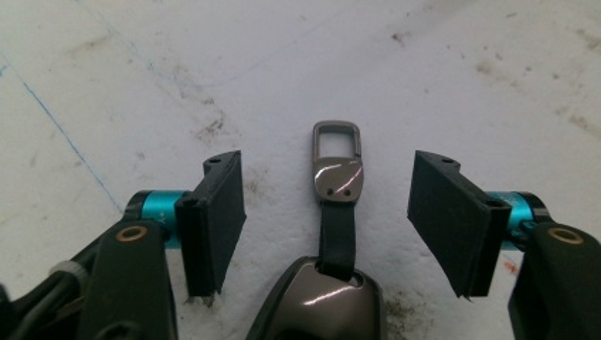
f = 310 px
Between the surface at (72, 184) and the surface at (357, 320), which is nearer the lens?
the surface at (357, 320)
The key fob at (322, 298) closer than 2 inches to the lens? (yes/no)
no
What's the distance from my viewpoint to the surface at (227, 293) (inches)?
4.3 inches
What's the camera's distance to the surface at (545, 190) (inches)?
5.2 inches
From where this photo was taken, how far away is the surface at (355, 61) (inches)?
6.8 inches
Which sits further from the lens, the surface at (270, 123) or the surface at (94, 291)?
the surface at (270, 123)
